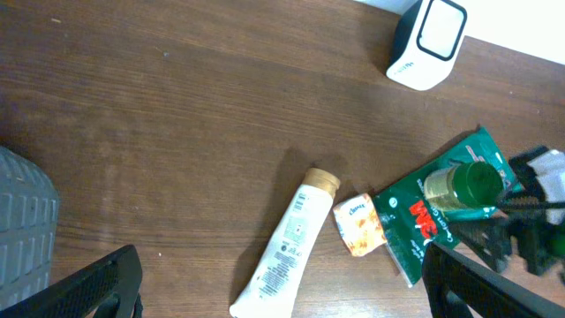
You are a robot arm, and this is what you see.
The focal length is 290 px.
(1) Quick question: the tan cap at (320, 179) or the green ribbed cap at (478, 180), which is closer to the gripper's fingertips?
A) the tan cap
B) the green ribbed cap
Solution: A) the tan cap
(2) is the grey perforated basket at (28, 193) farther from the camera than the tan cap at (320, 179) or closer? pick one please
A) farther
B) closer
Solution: B) closer
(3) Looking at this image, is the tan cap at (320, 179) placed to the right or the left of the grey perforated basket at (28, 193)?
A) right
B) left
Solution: A) right
